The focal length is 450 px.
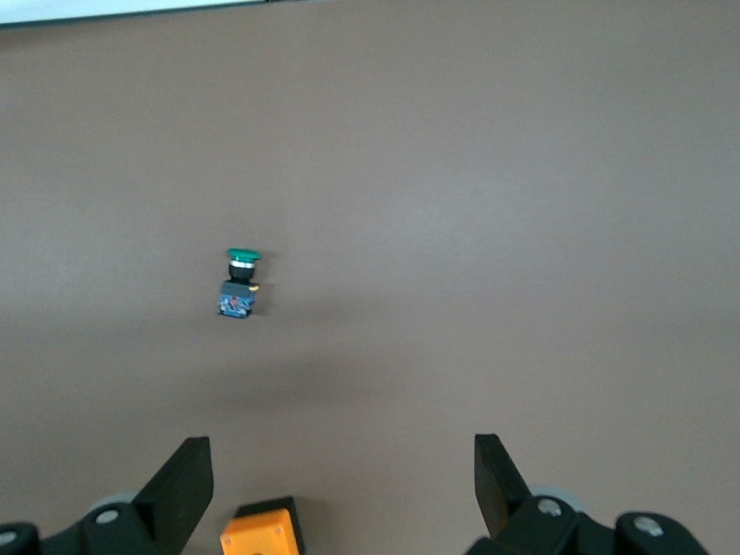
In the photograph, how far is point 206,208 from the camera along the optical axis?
0.542m

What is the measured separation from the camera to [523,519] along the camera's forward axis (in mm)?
101

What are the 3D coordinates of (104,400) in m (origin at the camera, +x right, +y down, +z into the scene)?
(-0.337, 0.153, 0.558)

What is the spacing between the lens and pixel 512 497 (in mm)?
113

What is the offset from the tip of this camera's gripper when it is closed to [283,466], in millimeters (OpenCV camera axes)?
(-101, 175, 395)

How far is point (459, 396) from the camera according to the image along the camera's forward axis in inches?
21.66

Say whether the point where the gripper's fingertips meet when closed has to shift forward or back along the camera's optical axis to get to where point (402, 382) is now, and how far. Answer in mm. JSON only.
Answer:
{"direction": "forward", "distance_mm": 387}

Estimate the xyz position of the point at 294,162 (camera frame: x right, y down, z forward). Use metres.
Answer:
(-0.094, -0.140, 0.536)

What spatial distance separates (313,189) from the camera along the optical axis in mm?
538

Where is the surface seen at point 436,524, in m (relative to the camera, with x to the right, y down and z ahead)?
(0.080, 0.309, 0.561)

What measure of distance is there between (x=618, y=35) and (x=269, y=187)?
1.470 ft

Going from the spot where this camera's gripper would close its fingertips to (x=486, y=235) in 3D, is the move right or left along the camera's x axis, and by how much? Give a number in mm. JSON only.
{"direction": "right", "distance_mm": 147}

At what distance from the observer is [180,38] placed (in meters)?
0.530

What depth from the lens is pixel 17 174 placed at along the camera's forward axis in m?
0.543

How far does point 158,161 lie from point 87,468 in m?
0.399

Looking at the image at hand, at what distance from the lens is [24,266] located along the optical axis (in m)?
0.549

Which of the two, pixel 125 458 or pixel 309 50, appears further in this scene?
pixel 125 458

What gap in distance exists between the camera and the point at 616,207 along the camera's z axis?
532 mm

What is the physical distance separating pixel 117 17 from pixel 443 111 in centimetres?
40.5

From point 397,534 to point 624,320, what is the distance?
0.389m

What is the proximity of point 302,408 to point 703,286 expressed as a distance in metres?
0.511

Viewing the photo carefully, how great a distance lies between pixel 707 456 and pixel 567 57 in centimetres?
51.5

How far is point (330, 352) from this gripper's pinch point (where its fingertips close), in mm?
390
